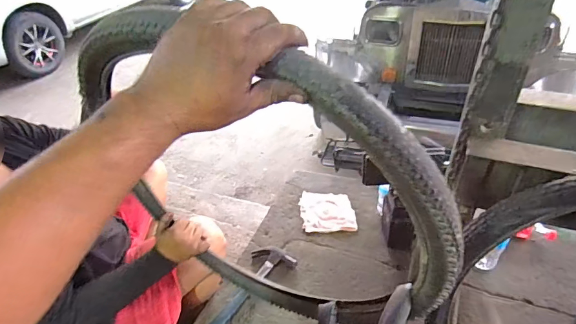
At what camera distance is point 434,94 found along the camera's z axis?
2498 mm

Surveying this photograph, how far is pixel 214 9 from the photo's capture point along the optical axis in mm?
340

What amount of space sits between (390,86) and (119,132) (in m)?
2.44

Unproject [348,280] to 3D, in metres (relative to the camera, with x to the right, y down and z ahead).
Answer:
(0.169, 0.334, 1.115)

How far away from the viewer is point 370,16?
2392 millimetres

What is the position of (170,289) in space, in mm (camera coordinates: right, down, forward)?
(-278, 301, 917)

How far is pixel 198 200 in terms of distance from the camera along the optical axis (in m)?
2.34

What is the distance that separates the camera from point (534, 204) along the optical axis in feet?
2.14

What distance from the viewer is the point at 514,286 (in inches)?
43.86

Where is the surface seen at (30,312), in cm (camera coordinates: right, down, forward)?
(-19.1, 11.2, 28.3)

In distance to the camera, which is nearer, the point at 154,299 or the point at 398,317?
the point at 398,317

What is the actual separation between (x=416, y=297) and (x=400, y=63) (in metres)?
2.17

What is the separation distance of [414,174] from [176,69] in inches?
9.36

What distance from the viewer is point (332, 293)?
1081 mm

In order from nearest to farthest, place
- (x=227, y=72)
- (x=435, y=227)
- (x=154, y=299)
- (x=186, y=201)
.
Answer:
(x=227, y=72) → (x=435, y=227) → (x=154, y=299) → (x=186, y=201)

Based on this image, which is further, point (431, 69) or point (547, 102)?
point (431, 69)

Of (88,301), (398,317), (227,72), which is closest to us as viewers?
(227,72)

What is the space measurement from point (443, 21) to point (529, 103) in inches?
63.70

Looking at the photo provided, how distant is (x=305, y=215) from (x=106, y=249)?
639mm

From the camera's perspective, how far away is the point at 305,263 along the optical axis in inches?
46.31

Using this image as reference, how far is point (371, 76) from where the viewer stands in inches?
101.92

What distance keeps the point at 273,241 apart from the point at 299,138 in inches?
68.45

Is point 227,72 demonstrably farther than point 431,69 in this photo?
No
